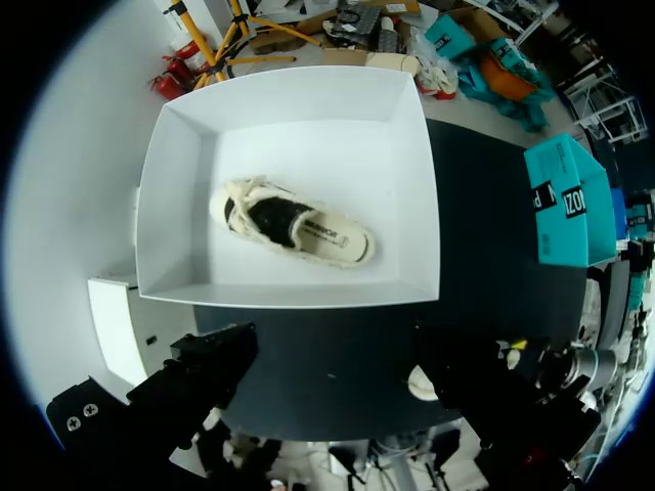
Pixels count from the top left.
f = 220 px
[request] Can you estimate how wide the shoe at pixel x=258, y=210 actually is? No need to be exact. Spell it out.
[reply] eight centimetres
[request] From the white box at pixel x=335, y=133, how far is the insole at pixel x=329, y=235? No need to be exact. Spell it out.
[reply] nineteen centimetres
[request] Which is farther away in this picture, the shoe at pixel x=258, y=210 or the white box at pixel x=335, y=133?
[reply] the white box
